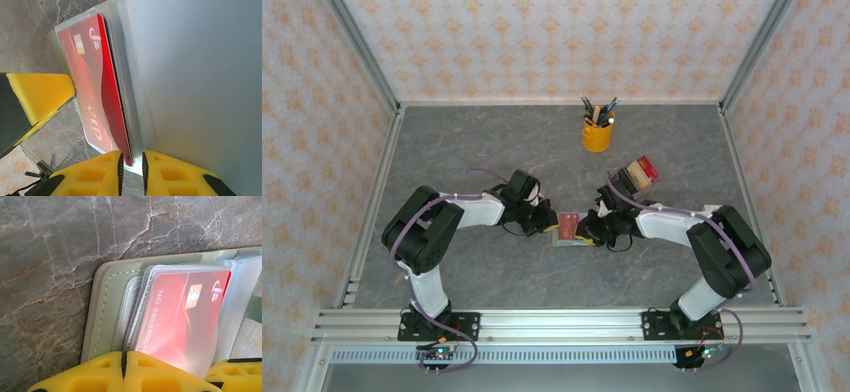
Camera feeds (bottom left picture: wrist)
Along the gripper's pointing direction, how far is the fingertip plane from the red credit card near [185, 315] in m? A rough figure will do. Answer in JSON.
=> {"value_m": 0.02}
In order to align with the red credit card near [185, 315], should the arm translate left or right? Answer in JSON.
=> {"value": "right"}
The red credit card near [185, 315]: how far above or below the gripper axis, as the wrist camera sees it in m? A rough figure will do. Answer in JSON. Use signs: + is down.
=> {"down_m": -0.01}
